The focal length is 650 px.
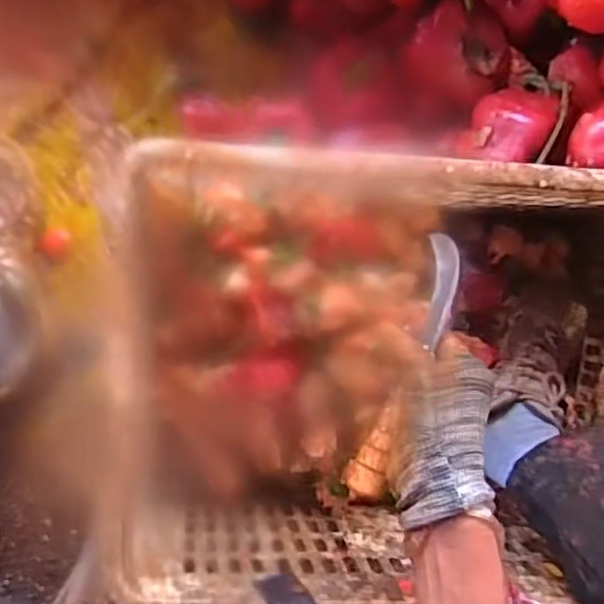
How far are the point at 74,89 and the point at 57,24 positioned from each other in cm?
6.6

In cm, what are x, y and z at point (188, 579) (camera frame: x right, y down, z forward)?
(-9.2, 22.1, 49.0)

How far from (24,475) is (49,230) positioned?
268mm

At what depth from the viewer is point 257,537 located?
1.843 feet

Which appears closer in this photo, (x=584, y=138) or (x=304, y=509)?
(x=584, y=138)

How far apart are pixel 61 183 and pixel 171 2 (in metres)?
0.217

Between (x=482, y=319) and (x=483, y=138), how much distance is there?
18.4 centimetres

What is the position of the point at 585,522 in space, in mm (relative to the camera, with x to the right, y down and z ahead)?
(213, 170, 507)

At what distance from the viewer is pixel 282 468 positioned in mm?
611

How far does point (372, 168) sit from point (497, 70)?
199 mm

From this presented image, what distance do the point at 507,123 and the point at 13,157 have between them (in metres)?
0.464

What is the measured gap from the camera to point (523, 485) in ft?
1.854

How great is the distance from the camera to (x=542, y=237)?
69.8cm

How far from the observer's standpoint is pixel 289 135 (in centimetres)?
72.9

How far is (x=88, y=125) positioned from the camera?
65.6 cm

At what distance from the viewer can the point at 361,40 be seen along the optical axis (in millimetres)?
666

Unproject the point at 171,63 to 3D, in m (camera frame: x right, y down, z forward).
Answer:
(-0.143, -0.252, 0.700)

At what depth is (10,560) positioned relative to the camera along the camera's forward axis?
0.680 metres

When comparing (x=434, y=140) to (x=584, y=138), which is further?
(x=434, y=140)

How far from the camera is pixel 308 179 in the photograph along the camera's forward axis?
505 millimetres
